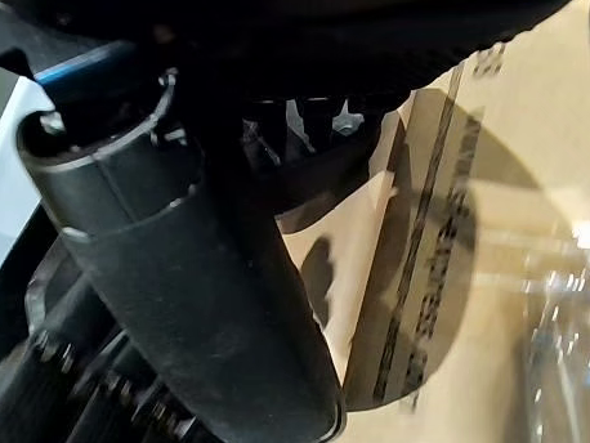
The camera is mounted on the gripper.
Which is the far one, pixel (120, 113) or pixel (242, 411)?
1. pixel (242, 411)
2. pixel (120, 113)
Answer: 1
Which is at less depth: pixel (104, 90) or pixel (305, 348)?
1. pixel (305, 348)
2. pixel (104, 90)
Answer: 2
How far off is pixel (120, 113) from pixel (236, 388)?
1. 2.0 inches
2. 3.8 inches
Answer: 1
distance from camera to pixel (236, 388)?
1. 1.3 inches
2. 2.8 inches
3. 1.9 inches
4. 4.1 inches
Answer: 2
What's the depth to pixel (278, 313)?
1. 5.2 inches
2. 2.7 inches
Answer: 2
